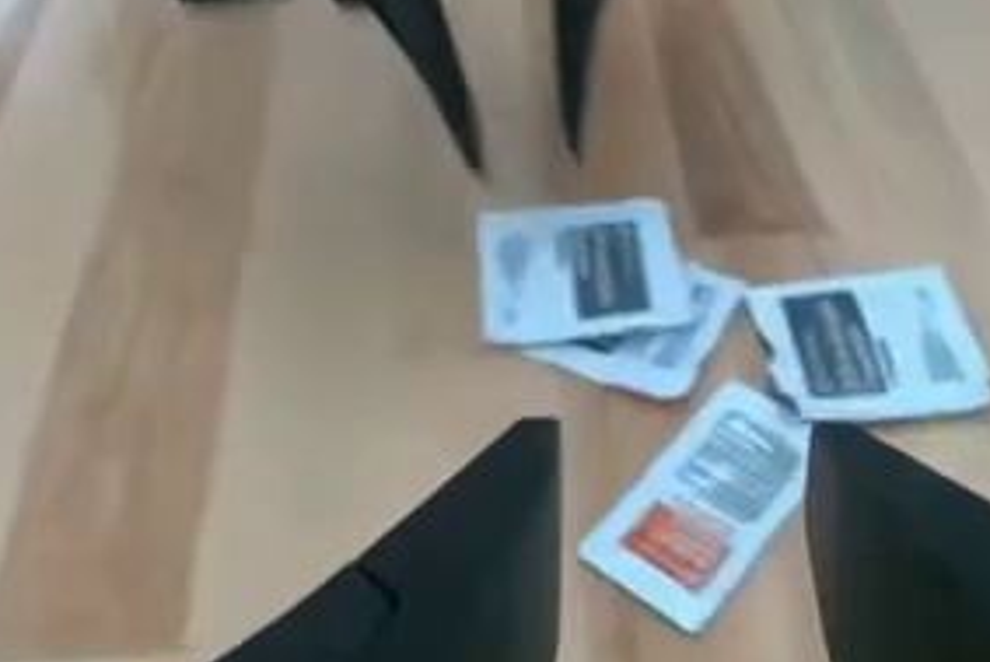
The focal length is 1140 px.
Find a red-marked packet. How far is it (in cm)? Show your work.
Position in the image: (697, 506)
Edge pixels: (656, 462), (768, 552)
Size in the image = √((768 - 656)² + (552 - 462)²) = 144 px
Actual size ≈ 3.4 cm
Depth = focal length × actual size / size in the image = 1140 × 3.4 / 144 = 26.9 cm
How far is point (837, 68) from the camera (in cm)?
38.7
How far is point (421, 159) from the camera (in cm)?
35.7
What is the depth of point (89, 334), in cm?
31.0
